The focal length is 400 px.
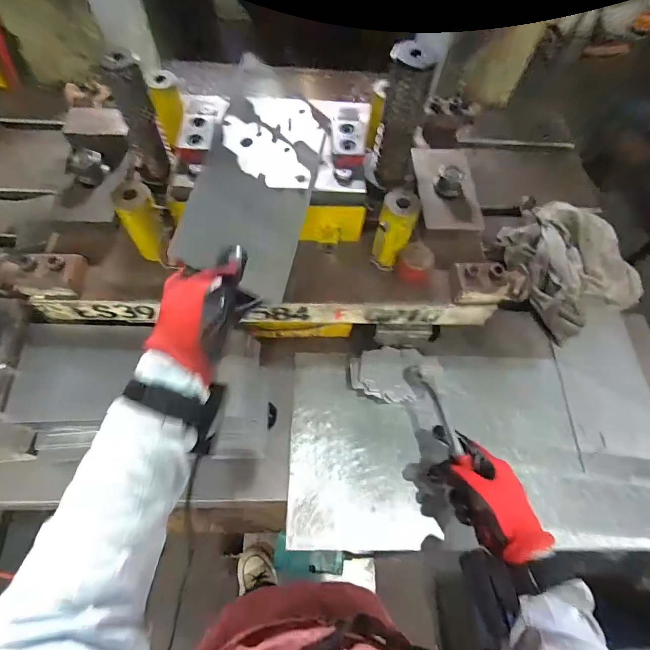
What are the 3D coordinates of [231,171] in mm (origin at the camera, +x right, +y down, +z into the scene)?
(-95, -157, 409)

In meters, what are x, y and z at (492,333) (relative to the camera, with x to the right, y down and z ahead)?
(0.250, 0.013, 0.603)

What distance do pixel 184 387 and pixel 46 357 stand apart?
28.0 centimetres

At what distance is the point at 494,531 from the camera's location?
40.8 cm

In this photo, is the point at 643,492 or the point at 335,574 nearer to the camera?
the point at 643,492

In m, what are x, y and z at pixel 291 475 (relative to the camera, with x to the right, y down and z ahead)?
(-0.044, 0.198, 0.530)

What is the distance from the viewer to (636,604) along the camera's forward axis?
3.687ft

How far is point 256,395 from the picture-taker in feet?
1.797

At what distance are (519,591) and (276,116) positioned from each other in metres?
0.592

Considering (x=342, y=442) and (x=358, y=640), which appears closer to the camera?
(x=358, y=640)

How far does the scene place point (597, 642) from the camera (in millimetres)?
343

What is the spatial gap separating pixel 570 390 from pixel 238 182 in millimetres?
547

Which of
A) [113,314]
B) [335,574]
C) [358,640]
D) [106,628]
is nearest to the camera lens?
[106,628]

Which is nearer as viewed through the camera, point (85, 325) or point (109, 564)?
point (109, 564)

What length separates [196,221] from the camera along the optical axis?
15.15 inches

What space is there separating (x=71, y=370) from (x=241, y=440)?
24.0cm

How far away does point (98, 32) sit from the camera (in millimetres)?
769

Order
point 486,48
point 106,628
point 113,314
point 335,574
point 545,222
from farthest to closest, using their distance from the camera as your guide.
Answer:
point 335,574 → point 486,48 → point 545,222 → point 113,314 → point 106,628

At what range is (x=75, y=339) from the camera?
519mm

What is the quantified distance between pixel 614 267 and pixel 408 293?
0.385 m

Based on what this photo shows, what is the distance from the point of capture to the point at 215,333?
0.358 meters

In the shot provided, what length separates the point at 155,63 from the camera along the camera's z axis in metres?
1.030

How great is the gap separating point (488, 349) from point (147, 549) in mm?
493
